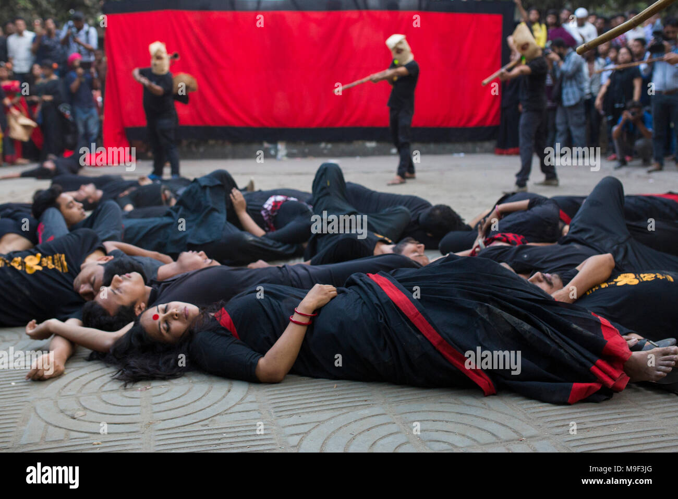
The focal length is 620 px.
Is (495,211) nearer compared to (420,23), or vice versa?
(495,211)

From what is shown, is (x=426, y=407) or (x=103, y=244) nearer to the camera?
(x=426, y=407)

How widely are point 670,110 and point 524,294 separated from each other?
6.39 m

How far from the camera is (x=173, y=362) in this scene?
2.63 meters

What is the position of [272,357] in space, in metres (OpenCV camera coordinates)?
(-0.26, 0.43, 2.45)

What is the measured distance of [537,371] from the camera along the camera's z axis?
7.50ft

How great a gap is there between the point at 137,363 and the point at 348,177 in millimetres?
5812

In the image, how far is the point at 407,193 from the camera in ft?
22.2

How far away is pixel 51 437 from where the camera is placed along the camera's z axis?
2164mm

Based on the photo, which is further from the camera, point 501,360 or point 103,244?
point 103,244

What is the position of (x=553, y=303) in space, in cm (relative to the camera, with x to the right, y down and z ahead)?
(82, 21, 236)

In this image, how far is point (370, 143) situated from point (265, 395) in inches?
335

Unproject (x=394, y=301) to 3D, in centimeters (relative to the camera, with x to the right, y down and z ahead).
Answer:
(22, 20, 241)

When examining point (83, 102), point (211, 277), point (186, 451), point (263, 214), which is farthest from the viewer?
point (83, 102)

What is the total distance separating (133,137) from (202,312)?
8.11 metres

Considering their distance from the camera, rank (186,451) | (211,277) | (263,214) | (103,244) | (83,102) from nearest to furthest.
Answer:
1. (186,451)
2. (211,277)
3. (103,244)
4. (263,214)
5. (83,102)

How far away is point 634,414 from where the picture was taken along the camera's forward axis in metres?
2.19

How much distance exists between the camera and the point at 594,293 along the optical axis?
2709 millimetres

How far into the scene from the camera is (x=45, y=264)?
3.33 metres

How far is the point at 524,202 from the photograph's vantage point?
4.07 m

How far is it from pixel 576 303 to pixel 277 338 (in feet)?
4.33

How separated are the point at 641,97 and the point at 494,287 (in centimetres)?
695
